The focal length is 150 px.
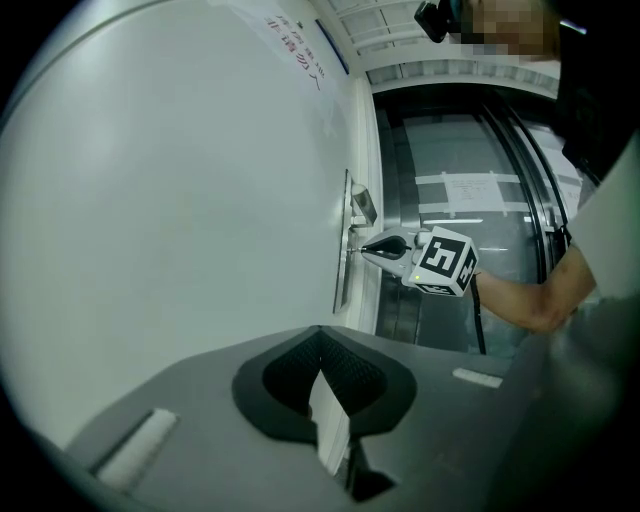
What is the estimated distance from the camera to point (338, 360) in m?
0.081

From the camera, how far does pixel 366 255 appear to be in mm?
296

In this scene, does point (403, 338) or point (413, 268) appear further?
point (403, 338)

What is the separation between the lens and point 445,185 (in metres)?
0.657

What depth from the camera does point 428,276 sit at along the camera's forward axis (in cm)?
17.7

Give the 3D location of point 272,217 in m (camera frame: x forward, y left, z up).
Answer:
(0.156, 0.052, 0.039)

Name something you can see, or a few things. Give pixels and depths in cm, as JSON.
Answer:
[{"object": "plate", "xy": [343, 269], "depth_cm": 30.5}]

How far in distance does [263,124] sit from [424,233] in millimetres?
263

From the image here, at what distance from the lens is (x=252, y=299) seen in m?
0.134

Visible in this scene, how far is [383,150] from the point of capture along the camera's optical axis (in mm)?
739

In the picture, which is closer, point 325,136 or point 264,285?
point 264,285

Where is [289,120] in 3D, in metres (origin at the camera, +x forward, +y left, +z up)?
(0.166, 0.043, 0.183)

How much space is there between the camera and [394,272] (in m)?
0.251

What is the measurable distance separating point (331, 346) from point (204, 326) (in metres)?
0.098

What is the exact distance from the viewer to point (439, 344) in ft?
1.777

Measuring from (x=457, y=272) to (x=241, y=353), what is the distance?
0.758 ft

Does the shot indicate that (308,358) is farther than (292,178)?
No

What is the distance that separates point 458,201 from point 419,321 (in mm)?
652
